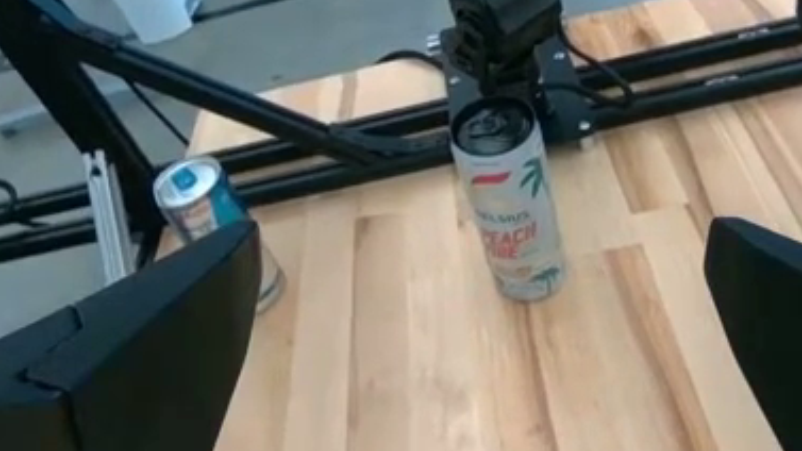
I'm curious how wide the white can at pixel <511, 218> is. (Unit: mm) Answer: 52 millimetres
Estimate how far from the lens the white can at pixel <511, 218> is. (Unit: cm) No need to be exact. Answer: Approximately 45 centimetres.
